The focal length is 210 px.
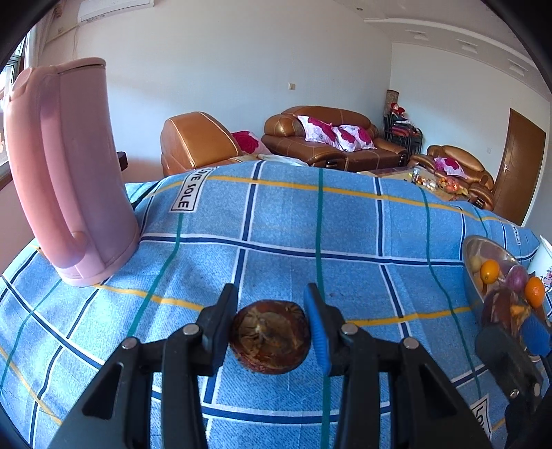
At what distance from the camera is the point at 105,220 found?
16.9 cm

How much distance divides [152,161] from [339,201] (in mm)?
2228

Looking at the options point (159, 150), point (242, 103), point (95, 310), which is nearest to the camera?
point (95, 310)

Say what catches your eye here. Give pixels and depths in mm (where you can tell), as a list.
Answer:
- bowl (483, 245)
- blue checked cloth (311, 225): 233 mm
- dark brown mangosteen (271, 337): 88 mm
- tall pink kettle (66, 173)

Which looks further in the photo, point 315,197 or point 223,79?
point 223,79

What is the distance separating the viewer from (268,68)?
1929 millimetres

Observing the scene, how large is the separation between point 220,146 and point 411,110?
408.3cm

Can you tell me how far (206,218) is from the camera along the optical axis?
22.7 centimetres

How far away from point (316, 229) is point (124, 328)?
21.8cm

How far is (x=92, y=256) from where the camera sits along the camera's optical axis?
0.522ft

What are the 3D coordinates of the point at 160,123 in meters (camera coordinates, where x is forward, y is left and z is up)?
(1.704, 1.107, 1.139)

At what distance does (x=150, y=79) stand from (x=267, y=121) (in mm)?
1462

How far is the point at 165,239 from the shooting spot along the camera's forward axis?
0.224 meters

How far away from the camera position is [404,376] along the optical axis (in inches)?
1.95

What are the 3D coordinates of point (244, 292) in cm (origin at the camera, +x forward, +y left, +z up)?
(18.6, 2.3, -5.0)

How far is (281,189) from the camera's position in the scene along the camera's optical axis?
243 mm

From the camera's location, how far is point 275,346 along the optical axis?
86mm

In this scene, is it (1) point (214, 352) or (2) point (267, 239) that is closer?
(1) point (214, 352)
